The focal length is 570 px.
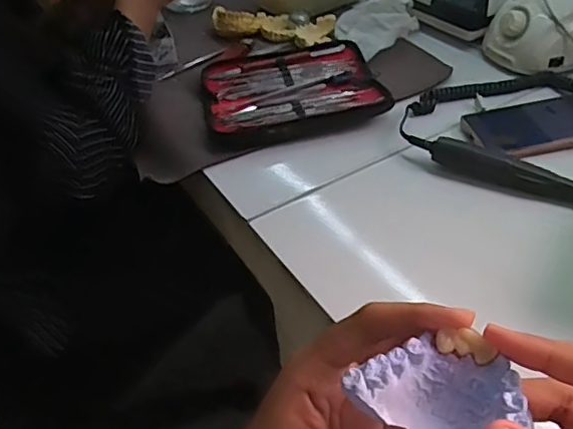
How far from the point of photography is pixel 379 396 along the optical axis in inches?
8.06

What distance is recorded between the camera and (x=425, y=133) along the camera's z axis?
59.5 centimetres

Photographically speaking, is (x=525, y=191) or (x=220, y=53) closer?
(x=525, y=191)

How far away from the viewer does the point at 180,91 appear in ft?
2.218

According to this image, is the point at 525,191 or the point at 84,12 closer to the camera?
the point at 525,191

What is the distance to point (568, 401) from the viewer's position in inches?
8.36

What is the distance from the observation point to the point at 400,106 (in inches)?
24.20

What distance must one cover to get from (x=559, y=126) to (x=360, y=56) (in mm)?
252

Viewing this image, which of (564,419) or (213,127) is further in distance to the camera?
(213,127)

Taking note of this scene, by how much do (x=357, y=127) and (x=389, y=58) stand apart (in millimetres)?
150

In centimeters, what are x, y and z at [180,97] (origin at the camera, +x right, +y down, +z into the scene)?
(-12.2, -13.4, 66.6)

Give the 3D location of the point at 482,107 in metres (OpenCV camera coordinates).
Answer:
(0.211, -0.115, 0.607)

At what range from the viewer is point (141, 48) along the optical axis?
65.2 cm

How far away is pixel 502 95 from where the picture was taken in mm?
615

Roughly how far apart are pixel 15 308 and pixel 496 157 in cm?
52.8

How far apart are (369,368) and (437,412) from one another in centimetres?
3.2

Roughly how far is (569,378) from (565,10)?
556 mm

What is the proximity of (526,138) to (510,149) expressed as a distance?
0.090 ft

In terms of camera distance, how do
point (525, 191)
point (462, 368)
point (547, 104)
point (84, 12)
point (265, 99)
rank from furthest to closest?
1. point (84, 12)
2. point (265, 99)
3. point (547, 104)
4. point (525, 191)
5. point (462, 368)

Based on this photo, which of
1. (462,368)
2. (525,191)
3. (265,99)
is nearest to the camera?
(462,368)

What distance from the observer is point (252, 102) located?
642 mm

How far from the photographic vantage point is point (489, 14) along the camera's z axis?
685mm

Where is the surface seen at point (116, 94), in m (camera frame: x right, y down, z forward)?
(-0.184, -0.130, 0.634)
